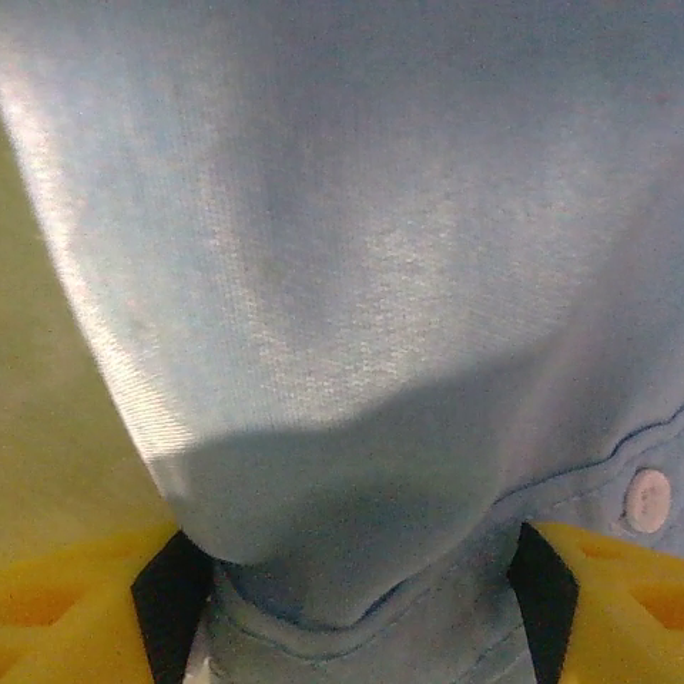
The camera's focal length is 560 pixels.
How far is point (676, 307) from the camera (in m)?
0.10
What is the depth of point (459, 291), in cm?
7.1
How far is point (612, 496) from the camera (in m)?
0.10
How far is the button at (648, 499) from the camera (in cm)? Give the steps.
Real span: about 1.3 cm
Endpoints: (642, 531), (654, 469)
Apparent span = sqrt((654 - 642)^2 + (531 - 469)^2) = 63 px
Distance = focal length * real span / apparent span = 560 * 1.3 / 63 = 11.6 cm
